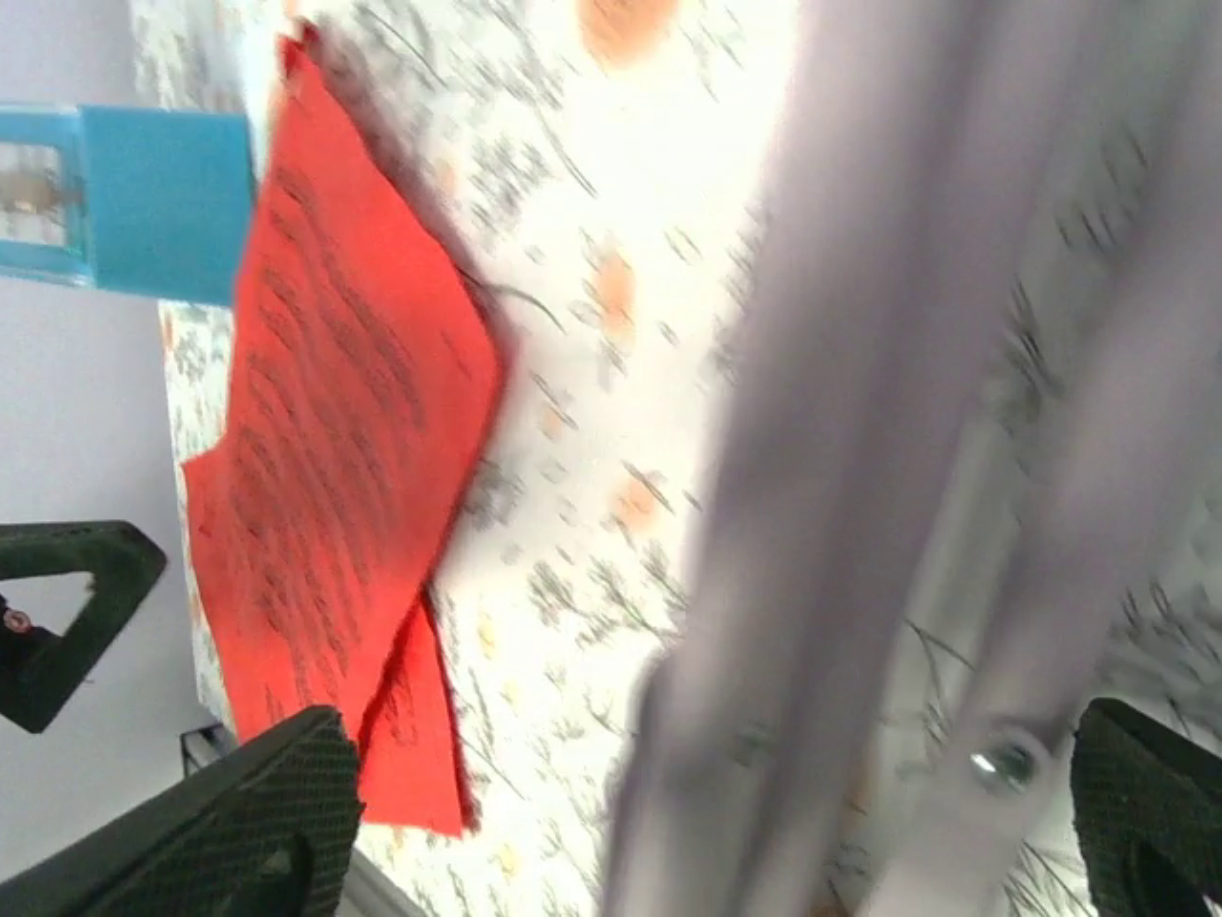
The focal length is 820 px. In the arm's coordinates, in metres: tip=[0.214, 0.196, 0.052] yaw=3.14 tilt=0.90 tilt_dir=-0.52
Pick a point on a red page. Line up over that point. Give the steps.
Red page: at (365, 377)
Spot straight below the gripper: (945, 675)
Error right in the image ≈ -0.223 m
Error up in the image ≈ 0.058 m
Image right, in the arm's axes = (cos(yaw), sin(yaw)) = (cos(3.14), sin(3.14)) = (-1.000, 0.002)
Image up, in the arm's axes = (-sin(yaw), cos(yaw)) = (-0.002, -1.000)
Move = error right * image right + error up * image up = -0.223 * (-1.000, 0.002) + 0.058 * (-0.002, -1.000) = (0.223, -0.058) m
Goal = tip + move = (0.214, 0.196) + (0.223, -0.058) = (0.437, 0.138) m
Length of the move = sqrt(0.223^2 + (-0.058)^2) = 0.230 m
Already lined up (within 0.02 m)? 0.230 >= 0.02, so no
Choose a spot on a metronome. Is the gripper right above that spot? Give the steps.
Metronome: at (84, 195)
Spot straight below the gripper: (945, 675)
Error right in the image ≈ -0.380 m
Error up in the image ≈ 0.144 m
Image right, in the arm's axes = (cos(yaw), sin(yaw)) = (cos(3.14), sin(3.14)) = (-1.000, 0.002)
Image up, in the arm's axes = (-sin(yaw), cos(yaw)) = (-0.002, -1.000)
Move = error right * image right + error up * image up = -0.380 * (-1.000, 0.002) + 0.144 * (-0.002, -1.000) = (0.380, -0.145) m
Goal = tip + move = (0.214, 0.196) + (0.380, -0.145) = (0.594, 0.051) m
Length of the move = sqrt(0.380^2 + (-0.145)^2) = 0.407 m
Lined up (within 0.02 m)? 0.407 >= 0.02, so no
